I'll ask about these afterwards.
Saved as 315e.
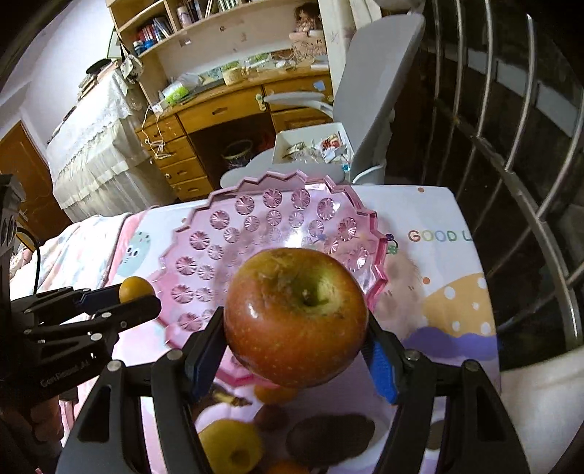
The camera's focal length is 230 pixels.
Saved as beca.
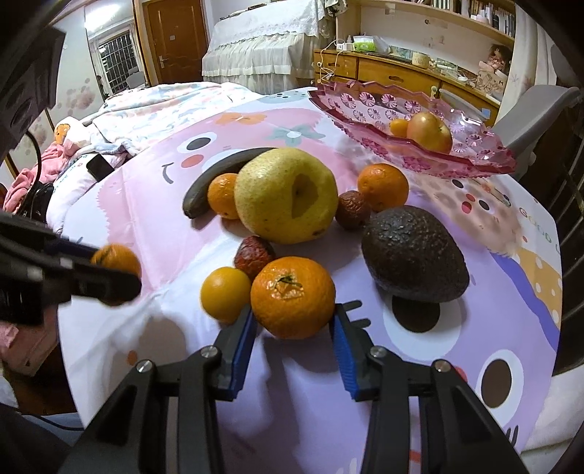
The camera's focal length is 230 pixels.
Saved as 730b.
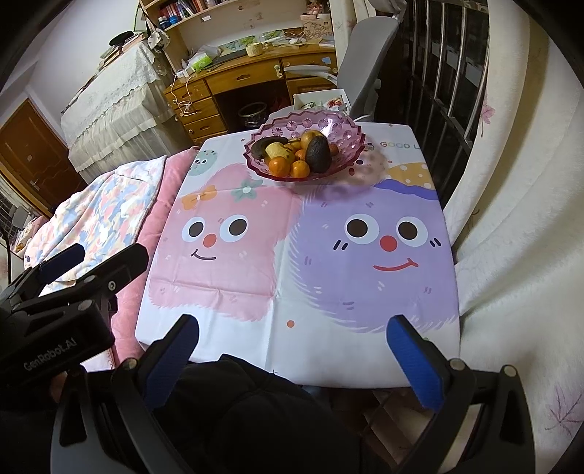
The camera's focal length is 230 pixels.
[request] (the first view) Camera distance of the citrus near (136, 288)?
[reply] 137 mm
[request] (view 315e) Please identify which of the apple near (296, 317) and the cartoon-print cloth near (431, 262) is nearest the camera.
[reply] the apple
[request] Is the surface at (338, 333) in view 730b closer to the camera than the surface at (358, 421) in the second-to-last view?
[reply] no
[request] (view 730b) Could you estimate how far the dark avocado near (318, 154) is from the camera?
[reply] 412 mm
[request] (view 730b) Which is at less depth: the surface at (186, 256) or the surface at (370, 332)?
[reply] the surface at (370, 332)
